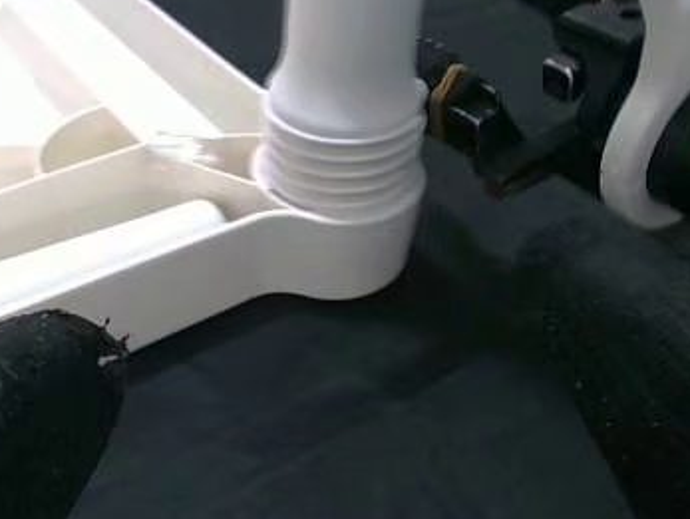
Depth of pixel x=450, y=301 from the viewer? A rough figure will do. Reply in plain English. The estimated depth of pixel x=450, y=301 from the camera is 25 cm.
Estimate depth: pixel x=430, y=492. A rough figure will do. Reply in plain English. The range from the camera to pixel x=430, y=492 is 20 cm.
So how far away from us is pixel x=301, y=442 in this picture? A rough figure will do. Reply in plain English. In camera coordinates, pixel x=301, y=442 has a depth of 21 cm.
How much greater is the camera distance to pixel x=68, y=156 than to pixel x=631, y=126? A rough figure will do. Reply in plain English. With pixel x=631, y=126 set to zero depth, pixel x=68, y=156 sits at 4 cm.
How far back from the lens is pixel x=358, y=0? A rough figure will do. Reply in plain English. From the lens, pixel x=358, y=0 is about 21 cm away.
